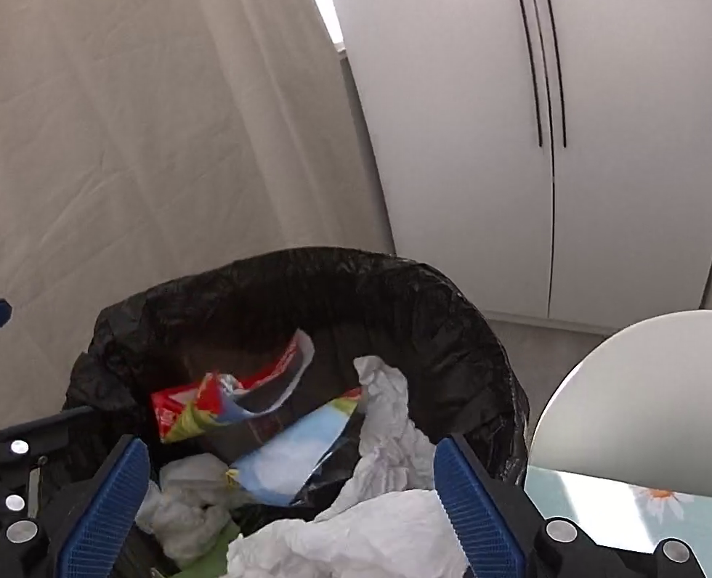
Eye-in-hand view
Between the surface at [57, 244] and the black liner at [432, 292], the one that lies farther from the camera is the surface at [57, 244].
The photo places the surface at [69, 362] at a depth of 0.49 m.
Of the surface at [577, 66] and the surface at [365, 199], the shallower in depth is the surface at [577, 66].
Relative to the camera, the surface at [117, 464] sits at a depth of 0.09 m.
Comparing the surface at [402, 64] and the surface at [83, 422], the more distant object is the surface at [402, 64].
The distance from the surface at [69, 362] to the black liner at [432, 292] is 0.50 m.
